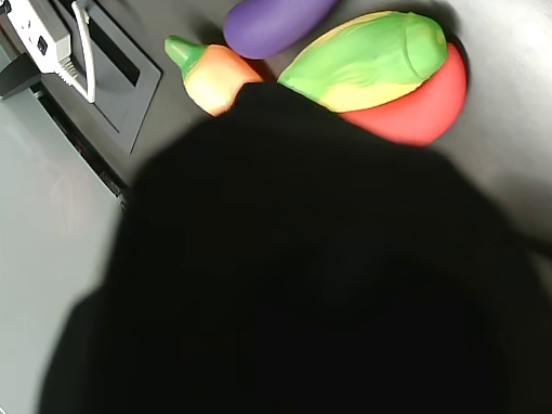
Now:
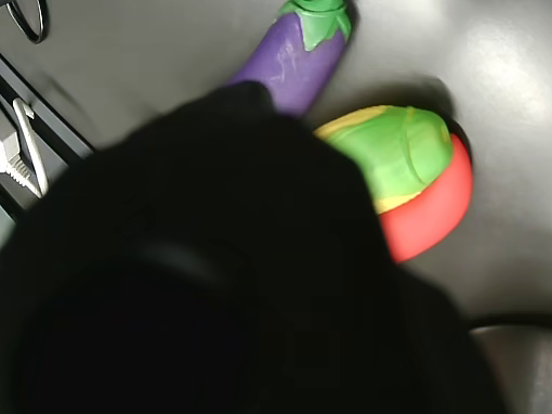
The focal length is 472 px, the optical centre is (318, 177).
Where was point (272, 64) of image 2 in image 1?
out of view
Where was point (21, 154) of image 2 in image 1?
[71, 56]
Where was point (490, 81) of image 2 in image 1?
[486, 1]
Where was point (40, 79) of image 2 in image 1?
out of view
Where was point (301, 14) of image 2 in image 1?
out of view
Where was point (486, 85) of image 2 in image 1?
[482, 4]
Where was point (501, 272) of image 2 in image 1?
[493, 186]
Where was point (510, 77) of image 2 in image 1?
out of view
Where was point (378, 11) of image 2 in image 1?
out of view
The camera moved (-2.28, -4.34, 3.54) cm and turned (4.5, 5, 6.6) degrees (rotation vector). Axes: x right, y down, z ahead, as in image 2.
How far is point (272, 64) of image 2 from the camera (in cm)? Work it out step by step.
In image 1: out of view, so can't triangulate
Estimated depth ≈ 22.7 cm
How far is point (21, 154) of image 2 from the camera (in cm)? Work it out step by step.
In image 1: (71, 56)
Lens distortion: too large to triangulate
Estimated depth ≈ 40.6 cm
